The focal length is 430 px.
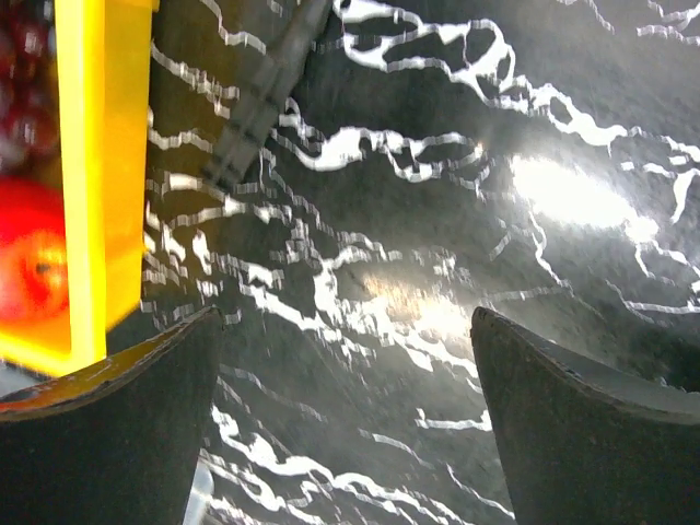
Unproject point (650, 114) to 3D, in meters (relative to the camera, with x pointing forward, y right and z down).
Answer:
(0.183, 0.128, -0.066)

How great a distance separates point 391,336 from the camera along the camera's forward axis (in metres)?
0.249

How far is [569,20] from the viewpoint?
0.176 m

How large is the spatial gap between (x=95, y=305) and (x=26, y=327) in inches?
2.36

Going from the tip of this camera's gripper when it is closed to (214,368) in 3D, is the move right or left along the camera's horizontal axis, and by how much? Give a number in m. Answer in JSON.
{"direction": "left", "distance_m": 0.045}

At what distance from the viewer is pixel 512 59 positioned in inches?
7.31

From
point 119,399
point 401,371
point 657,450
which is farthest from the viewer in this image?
point 401,371

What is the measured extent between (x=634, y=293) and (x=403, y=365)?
12.8cm

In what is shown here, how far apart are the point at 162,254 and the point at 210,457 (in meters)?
0.162

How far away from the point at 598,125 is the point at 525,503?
0.527 ft

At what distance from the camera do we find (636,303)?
0.214 m

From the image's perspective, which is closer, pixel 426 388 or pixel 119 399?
pixel 119 399

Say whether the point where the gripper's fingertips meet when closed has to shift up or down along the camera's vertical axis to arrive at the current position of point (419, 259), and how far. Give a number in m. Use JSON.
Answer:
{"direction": "up", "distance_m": 0.023}

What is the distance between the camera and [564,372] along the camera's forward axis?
0.091m

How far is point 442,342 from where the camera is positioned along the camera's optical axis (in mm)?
244

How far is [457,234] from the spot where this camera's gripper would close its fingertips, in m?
0.096

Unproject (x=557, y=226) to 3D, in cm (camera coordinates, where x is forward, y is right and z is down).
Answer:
(20.8, 9.9, -2.0)

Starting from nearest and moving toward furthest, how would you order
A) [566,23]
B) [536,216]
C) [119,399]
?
1. [119,399]
2. [566,23]
3. [536,216]

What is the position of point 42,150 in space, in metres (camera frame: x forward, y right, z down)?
(0.204, -0.151, -0.056)

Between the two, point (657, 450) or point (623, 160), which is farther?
point (623, 160)

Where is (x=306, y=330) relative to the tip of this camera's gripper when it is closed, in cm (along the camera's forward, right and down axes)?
(11.0, -2.7, 1.9)

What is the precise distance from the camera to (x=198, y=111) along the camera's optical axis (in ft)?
0.729

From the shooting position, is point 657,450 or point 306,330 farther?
point 306,330

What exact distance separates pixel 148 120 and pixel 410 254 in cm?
15.8

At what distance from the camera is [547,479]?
3.79 inches

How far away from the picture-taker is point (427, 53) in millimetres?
191

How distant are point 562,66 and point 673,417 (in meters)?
0.169
